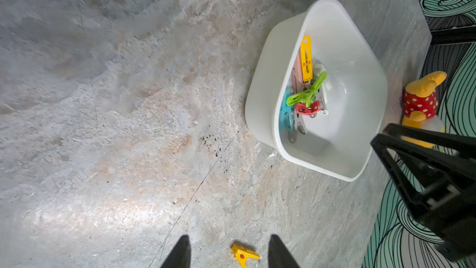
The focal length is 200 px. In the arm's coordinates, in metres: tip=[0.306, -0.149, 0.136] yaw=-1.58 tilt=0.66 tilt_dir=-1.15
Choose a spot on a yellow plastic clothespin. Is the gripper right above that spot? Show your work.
Yellow plastic clothespin: at (242, 254)
Spot straight below the gripper: (153, 158)
Error right in the image ≈ 0.104 m
Error up in the image ≈ -0.151 m
Image right, in the arm's axes = (cos(yaw), sin(yaw)) = (cos(-1.58), sin(-1.58)) = (-0.009, -1.000)
Image up, in the arm's axes = (-sin(yaw), cos(yaw)) = (1.000, -0.009)
Move = error right · image right + error up · image up = 0.104 · (-0.009, -1.000) + (-0.151) · (1.000, -0.009) = (-0.152, -0.103) m
New position = tip + move = (0.306, -0.149) + (-0.152, -0.103) = (0.154, -0.252) m
Distance to move = √((-0.152)² + (-0.103)²) = 0.184 m
Lined up (within 0.02 m)? 0.184 ≥ 0.02, so no
